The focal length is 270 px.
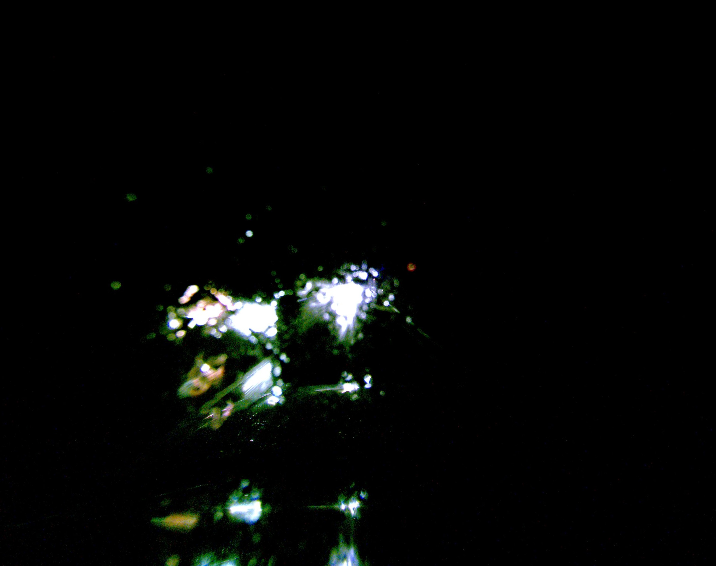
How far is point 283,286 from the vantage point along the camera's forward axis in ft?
31.6

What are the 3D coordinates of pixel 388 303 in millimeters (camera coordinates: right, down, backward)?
(1907, 1615, -20280)

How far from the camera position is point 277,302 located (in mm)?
7966

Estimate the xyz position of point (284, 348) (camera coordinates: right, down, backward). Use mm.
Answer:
(-1975, 1652, -6744)

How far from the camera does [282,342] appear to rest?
6.72m

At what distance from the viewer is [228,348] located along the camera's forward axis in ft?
23.4

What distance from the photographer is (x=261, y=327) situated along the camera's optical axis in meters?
7.51

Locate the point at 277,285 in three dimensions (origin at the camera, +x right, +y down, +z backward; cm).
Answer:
(-301, 14, -947)

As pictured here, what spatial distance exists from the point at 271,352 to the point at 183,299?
4161 cm

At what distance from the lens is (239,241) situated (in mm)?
53841

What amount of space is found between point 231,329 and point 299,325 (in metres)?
2.54

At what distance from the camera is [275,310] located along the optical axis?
789cm

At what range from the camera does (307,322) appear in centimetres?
1009

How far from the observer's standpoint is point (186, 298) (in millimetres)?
42366
